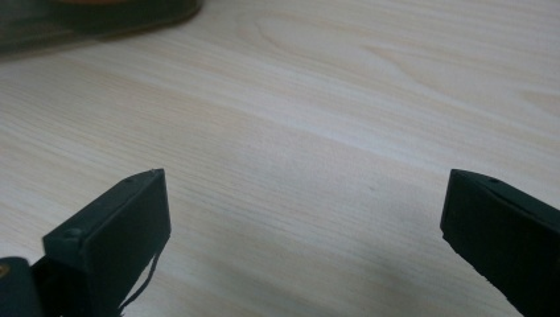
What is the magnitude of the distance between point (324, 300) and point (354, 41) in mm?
143

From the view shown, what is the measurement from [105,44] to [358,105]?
15.4cm

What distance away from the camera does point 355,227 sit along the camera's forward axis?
121mm

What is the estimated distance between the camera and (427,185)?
0.425 feet

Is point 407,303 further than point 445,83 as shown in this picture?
No

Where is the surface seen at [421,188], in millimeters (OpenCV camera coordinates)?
(64, 14, 129)

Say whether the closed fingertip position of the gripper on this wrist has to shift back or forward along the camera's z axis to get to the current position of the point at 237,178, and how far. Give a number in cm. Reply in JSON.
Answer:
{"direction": "forward", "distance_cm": 1.9}

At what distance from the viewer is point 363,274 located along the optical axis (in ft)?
0.369

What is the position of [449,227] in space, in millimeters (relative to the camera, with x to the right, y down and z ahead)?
(49, 20, 82)

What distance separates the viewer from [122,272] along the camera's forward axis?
6.5cm

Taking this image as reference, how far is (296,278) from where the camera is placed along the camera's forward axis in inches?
4.40

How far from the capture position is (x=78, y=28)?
176 mm

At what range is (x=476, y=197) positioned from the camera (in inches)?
2.91

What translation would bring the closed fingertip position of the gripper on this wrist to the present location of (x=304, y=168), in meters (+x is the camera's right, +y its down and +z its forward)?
(0.003, -0.002, 0.021)

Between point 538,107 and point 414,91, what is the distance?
0.064 m

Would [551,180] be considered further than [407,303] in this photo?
Yes

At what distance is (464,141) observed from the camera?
14.0 centimetres

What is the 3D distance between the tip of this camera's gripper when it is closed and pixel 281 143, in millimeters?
32

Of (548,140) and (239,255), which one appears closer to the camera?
(239,255)

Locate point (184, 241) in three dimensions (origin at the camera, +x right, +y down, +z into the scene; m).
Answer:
(-0.039, 0.034, 0.118)

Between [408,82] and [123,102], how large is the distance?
155 mm

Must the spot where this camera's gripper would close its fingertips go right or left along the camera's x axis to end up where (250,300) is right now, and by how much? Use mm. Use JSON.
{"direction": "left", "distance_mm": 20}

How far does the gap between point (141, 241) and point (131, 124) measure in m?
0.091

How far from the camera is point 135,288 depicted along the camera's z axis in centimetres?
10.9

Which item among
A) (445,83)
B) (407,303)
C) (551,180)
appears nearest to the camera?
(407,303)

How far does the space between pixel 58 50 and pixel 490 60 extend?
25.4cm

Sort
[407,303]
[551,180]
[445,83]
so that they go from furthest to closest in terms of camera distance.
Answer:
[445,83], [551,180], [407,303]
